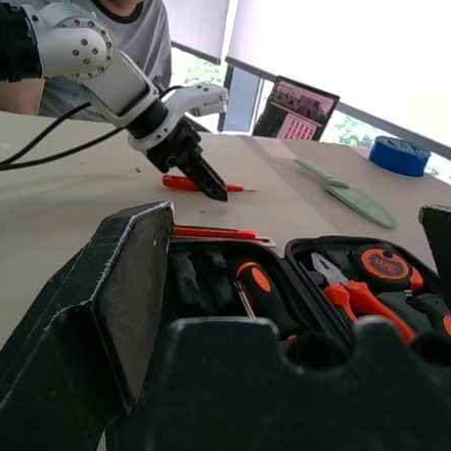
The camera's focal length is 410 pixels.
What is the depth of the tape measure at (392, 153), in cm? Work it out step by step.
Actual size: about 10.8 cm
Edges: (373, 146), (426, 166)
Size in pixels = sqrt((426 - 373)^2 + (166 - 146)^2) = 57 px
Distance from the camera = focal length * actual size / size in pixels = 410 * 10.8 / 57 = 77.7 cm
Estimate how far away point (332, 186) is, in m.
0.61
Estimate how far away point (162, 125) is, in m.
0.41
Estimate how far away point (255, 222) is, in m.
0.46
